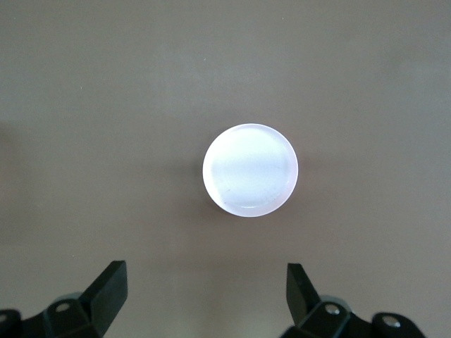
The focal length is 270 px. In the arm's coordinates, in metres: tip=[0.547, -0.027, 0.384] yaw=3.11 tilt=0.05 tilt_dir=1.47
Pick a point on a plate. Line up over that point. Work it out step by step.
Plate: at (249, 169)
Going straight down, the gripper lands at: (220, 168)
Offset right in the picture ≈ 0.058 m
Offset up in the picture ≈ -0.001 m
Picture right, in the arm's axes = (cos(yaw), sin(yaw)) = (cos(3.11), sin(3.11)) = (-1.000, 0.032)
Picture up, in the arm's axes = (-sin(yaw), cos(yaw)) = (-0.032, -1.000)
Move = offset right * picture right + offset up * picture up = 0.058 * (-1.000, 0.032) + (-0.001) * (-0.032, -1.000) = (-0.058, 0.003) m
New position = tip + move = (0.547, -0.027) + (-0.058, 0.003) = (0.489, -0.024) m
Distance to move = sqrt((-0.058)^2 + 0.003^2) = 0.058 m
Lined up before moving (within 0.02 m)? 0.058 >= 0.02, so no
